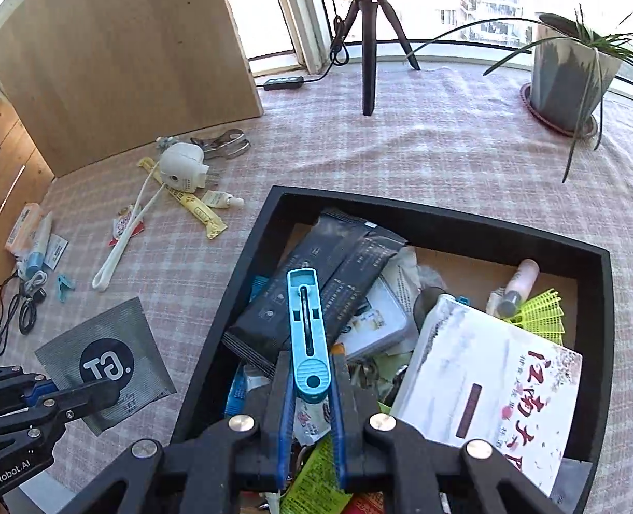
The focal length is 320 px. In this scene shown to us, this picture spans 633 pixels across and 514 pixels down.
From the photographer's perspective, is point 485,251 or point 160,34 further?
point 160,34

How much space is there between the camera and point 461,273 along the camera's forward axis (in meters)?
0.26

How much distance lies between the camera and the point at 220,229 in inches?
13.46

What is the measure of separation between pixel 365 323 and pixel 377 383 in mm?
49

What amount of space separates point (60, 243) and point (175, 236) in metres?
0.27

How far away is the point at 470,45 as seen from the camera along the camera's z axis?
0.42 m

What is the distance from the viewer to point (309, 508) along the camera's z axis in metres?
0.17

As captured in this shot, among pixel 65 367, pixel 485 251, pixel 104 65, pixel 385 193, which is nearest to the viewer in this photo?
pixel 65 367

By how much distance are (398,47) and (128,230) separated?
511 mm

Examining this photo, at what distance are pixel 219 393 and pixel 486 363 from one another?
0.20 meters

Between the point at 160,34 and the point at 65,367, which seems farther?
the point at 160,34

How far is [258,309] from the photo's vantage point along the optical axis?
229 millimetres

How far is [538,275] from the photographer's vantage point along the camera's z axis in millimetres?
244

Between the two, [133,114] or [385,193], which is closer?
[385,193]

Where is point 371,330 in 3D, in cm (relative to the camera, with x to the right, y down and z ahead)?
(3.9, 5.1, 21.5)

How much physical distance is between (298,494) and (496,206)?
0.32m

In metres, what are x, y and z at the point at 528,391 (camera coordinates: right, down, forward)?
(0.127, 0.078, 0.146)

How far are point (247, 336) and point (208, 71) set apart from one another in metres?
0.37

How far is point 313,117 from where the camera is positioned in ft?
1.34

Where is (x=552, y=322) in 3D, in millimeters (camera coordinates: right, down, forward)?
(168, 43, 176)

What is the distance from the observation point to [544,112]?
321 millimetres

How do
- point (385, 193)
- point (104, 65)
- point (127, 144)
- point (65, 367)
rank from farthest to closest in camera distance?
point (127, 144), point (104, 65), point (385, 193), point (65, 367)

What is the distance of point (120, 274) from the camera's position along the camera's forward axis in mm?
352
